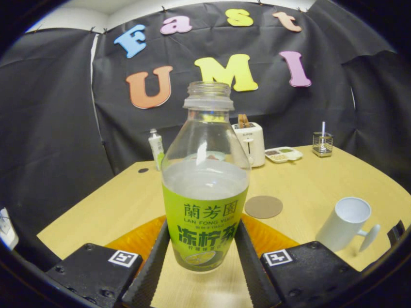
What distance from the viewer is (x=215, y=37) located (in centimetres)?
69.5

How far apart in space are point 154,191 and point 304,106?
3.035 ft

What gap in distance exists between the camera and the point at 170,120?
0.84 metres

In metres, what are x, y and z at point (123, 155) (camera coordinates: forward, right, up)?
(0.899, -0.523, -0.013)

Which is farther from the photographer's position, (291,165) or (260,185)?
(291,165)

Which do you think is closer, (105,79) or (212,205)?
(212,205)

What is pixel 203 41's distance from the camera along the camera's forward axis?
70.9 cm

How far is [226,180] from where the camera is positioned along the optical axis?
0.08 metres

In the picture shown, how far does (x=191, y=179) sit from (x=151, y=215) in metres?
0.33

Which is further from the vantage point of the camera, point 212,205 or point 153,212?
point 153,212

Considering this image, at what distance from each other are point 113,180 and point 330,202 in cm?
80.7

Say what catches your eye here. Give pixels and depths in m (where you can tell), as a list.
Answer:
- uncapped bottle (205, 188): 0.080 m
- coaster (262, 206): 0.320 m
- cup (345, 223)

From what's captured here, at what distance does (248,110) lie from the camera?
797 millimetres

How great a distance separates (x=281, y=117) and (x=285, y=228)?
2.417 feet

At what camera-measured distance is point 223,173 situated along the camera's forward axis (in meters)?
0.08

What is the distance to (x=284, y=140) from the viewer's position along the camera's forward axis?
81.7 cm

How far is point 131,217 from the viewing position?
0.33 meters

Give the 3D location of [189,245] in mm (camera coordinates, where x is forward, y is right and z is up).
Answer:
(91, -10, -73)
